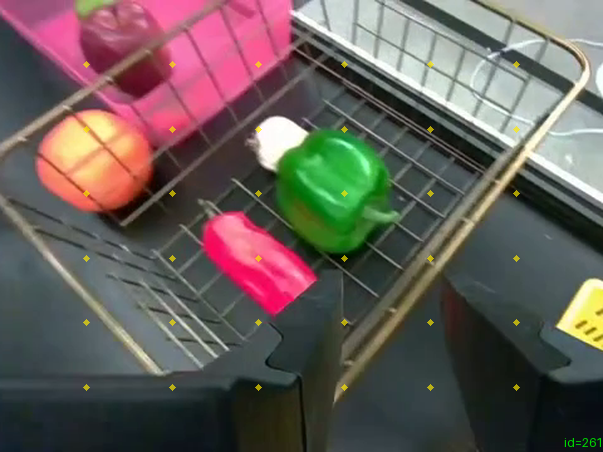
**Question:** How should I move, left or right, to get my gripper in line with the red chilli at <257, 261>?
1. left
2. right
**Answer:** 1

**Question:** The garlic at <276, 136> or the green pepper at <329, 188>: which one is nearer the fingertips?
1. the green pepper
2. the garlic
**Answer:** 1

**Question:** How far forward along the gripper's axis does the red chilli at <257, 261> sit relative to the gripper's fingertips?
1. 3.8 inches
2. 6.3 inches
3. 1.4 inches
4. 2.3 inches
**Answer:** 2

